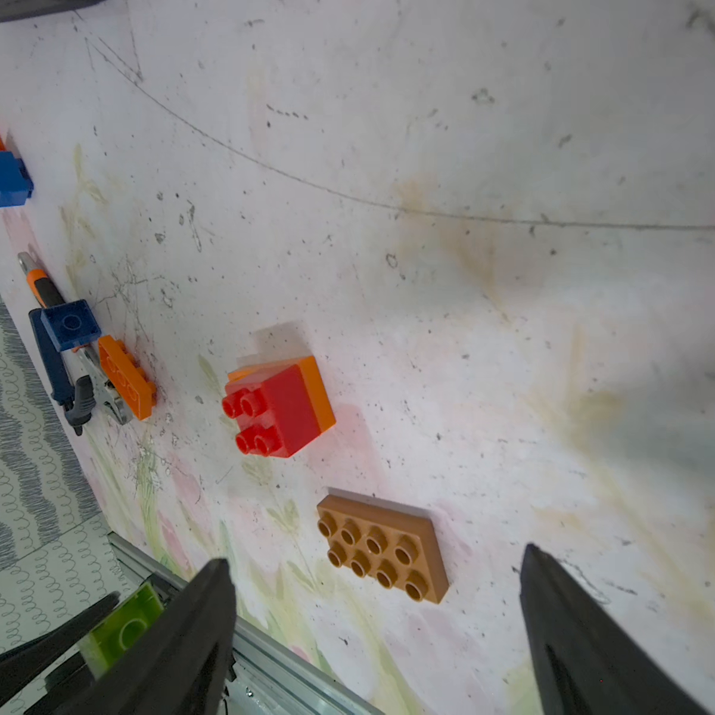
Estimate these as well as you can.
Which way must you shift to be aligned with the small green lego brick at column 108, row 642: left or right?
left
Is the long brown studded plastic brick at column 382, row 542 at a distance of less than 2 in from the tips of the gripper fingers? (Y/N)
N
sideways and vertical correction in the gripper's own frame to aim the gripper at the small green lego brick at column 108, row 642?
130 mm to the left / 117 mm down
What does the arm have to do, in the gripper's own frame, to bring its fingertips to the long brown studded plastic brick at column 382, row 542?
2 mm to the right / 58 mm down / 57 mm forward
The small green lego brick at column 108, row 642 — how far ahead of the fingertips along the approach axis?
approximately 51 mm
